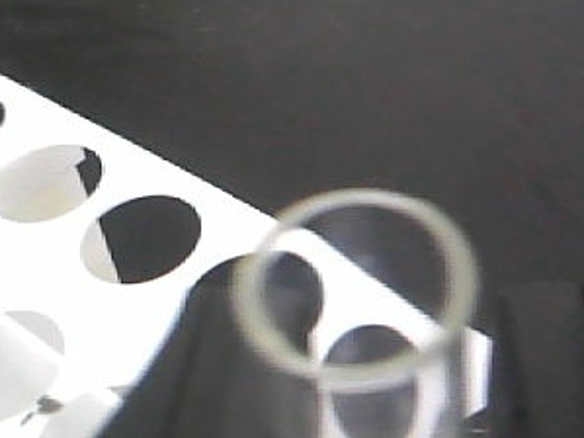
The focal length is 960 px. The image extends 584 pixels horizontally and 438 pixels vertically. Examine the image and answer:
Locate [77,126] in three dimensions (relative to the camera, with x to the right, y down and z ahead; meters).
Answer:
(-0.052, -0.023, 0.240)

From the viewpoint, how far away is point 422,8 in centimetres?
41.7

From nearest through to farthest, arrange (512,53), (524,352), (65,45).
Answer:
(524,352), (512,53), (65,45)

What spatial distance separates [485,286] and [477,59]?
4.77 inches

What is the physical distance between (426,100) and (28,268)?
0.20 m

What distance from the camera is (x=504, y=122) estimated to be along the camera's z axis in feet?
1.19

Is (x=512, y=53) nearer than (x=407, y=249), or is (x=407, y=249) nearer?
(x=407, y=249)

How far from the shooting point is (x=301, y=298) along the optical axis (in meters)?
0.16

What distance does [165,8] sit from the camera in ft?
1.44

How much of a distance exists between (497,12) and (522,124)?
0.07 meters

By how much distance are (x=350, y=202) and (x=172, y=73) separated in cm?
19.2

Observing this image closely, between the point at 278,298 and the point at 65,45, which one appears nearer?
the point at 278,298

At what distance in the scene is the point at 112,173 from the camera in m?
0.23

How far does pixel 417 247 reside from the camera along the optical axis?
163 mm

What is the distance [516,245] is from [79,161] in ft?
0.50

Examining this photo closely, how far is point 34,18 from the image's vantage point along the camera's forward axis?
44.4 cm

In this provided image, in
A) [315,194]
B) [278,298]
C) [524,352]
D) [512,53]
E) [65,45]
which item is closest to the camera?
[524,352]

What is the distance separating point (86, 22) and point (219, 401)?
0.37 metres

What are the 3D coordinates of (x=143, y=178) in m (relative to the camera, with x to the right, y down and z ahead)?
(-0.034, -0.009, 0.227)

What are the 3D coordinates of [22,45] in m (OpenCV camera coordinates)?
(-0.116, -0.076, 0.429)

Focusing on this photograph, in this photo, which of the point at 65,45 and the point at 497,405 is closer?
the point at 497,405

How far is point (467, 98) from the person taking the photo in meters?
0.37

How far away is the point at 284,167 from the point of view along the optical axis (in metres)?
0.36
